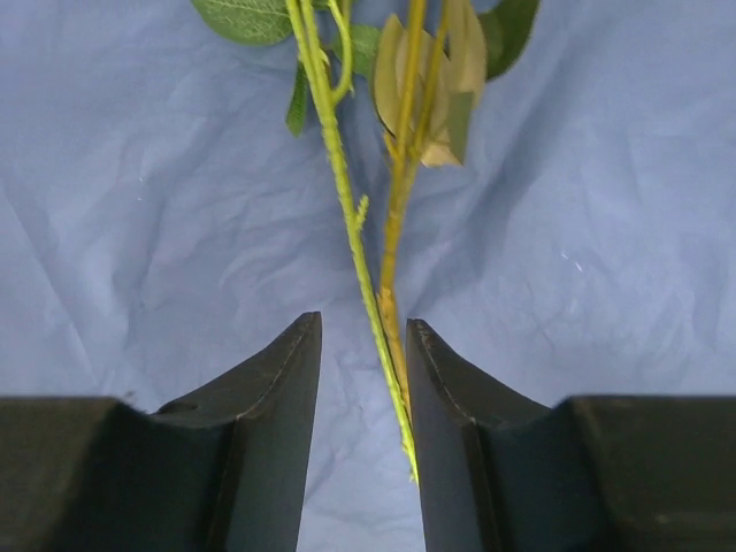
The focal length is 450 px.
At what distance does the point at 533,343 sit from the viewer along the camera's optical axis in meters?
0.209

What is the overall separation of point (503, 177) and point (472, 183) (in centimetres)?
1.3

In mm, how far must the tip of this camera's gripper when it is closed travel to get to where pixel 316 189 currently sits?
81

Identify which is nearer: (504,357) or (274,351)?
(274,351)

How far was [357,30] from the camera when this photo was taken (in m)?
0.179

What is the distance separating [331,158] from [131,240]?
11.2 cm

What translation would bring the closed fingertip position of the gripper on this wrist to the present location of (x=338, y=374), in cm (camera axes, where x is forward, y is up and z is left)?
(7.5, -3.1, 1.3)

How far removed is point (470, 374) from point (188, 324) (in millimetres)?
175

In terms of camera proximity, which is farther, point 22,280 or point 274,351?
point 22,280

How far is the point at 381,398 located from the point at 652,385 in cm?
12.7

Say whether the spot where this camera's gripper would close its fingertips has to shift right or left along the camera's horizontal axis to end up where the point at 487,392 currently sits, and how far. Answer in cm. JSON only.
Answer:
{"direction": "right", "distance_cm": 2.5}

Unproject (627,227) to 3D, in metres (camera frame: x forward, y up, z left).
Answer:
(0.191, 0.021, -0.110)

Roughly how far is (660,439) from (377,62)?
162 mm

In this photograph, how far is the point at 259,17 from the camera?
18.2 cm

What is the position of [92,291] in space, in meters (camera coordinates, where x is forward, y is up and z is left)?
(0.229, -0.008, 0.142)

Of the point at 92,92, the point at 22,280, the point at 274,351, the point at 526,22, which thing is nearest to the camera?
the point at 274,351

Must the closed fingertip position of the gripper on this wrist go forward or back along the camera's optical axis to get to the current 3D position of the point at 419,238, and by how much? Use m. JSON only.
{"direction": "forward", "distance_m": 0.053}

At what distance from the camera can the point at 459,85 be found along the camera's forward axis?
0.485ft

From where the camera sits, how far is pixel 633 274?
19.5cm

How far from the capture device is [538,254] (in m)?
0.198

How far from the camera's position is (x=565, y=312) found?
0.203 m

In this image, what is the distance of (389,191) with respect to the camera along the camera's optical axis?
200 millimetres

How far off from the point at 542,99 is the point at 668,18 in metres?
0.053

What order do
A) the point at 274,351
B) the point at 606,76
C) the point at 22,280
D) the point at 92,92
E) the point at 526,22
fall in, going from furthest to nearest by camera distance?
the point at 22,280 → the point at 92,92 → the point at 606,76 → the point at 526,22 → the point at 274,351

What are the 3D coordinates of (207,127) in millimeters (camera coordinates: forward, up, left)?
(203, 67, 73)

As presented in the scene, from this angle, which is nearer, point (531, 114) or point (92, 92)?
point (531, 114)

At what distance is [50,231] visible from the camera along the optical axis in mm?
224
